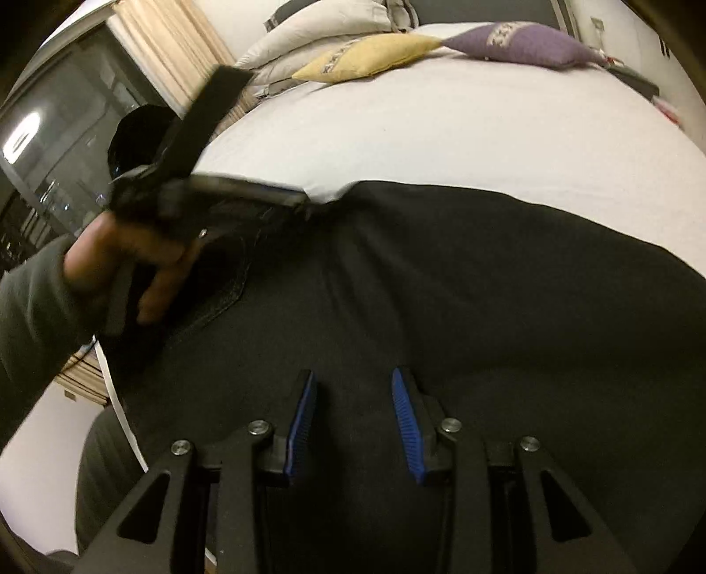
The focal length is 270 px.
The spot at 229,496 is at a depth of 1.9 inches.
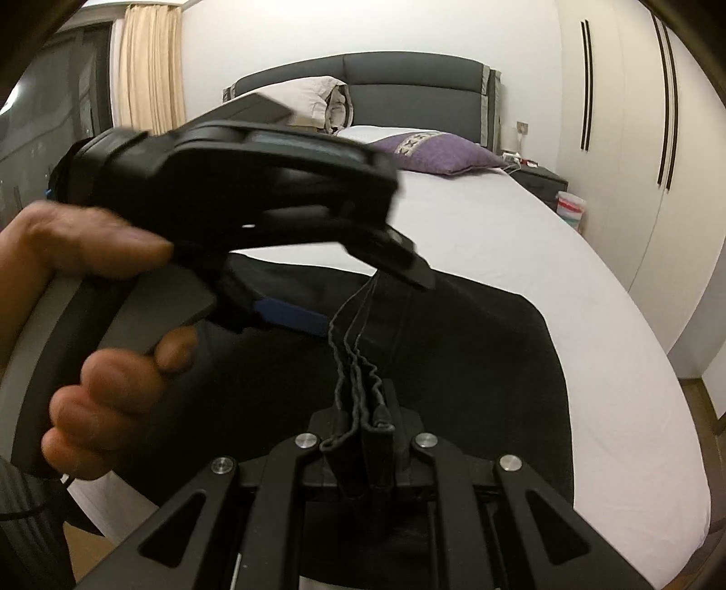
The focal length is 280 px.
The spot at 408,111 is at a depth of 57.3 inches.
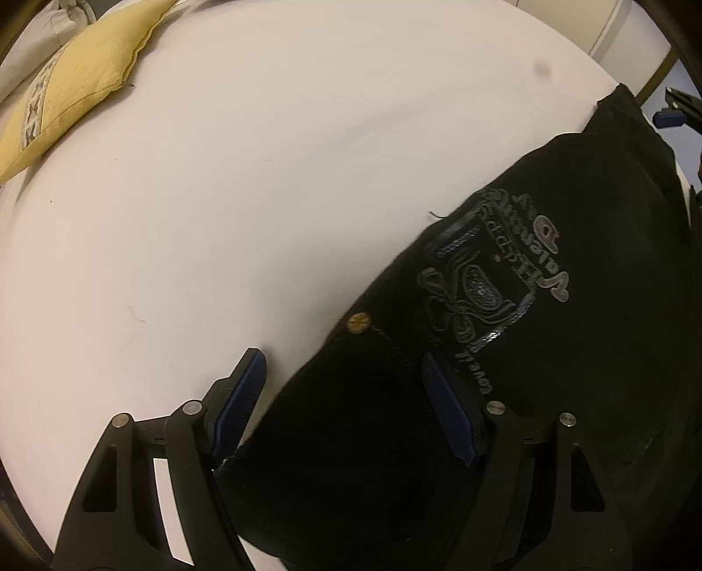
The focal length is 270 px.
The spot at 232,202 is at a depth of 6.1 inches.
